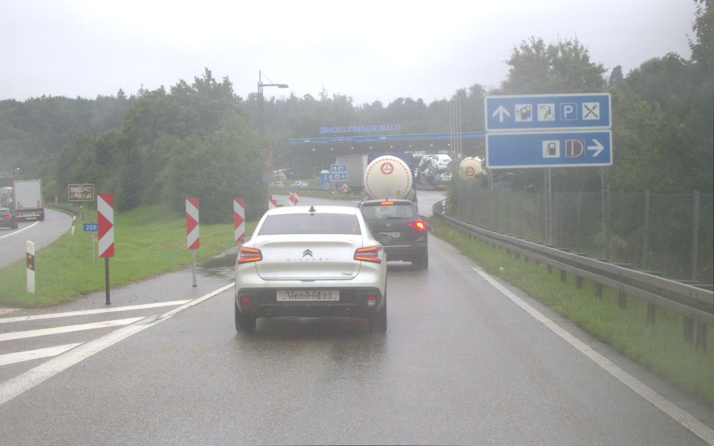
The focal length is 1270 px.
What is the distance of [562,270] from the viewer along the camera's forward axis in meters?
25.3

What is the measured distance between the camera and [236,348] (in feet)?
45.1

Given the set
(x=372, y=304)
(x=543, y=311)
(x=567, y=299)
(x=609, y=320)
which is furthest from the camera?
(x=567, y=299)

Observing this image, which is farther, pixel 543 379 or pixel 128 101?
pixel 128 101

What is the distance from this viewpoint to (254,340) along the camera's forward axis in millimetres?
13747

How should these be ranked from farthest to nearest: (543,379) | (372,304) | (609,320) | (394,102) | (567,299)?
(394,102)
(567,299)
(609,320)
(372,304)
(543,379)

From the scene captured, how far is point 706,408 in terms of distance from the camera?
32.3ft

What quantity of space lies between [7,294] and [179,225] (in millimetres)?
4752

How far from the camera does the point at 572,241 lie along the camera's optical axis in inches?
1028

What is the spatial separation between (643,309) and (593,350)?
4.55 m

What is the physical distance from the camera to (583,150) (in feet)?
149

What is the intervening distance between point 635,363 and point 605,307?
4925 mm

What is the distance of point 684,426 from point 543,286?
44.5 ft

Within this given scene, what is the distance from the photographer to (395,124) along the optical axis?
5438cm

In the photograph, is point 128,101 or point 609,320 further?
point 128,101

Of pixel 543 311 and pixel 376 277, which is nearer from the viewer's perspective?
pixel 376 277

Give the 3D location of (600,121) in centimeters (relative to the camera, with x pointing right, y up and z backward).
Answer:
(878, 343, -4544)

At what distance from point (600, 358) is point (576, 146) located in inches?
1313

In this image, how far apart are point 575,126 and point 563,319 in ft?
95.8

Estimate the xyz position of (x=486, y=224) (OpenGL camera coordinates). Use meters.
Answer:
(4.47, -0.19, -43.16)

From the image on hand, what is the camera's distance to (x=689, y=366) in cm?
1134

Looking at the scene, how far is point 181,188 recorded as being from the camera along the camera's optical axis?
82.1 ft

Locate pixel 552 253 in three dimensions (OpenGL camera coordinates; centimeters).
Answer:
(378, -66, -2432)
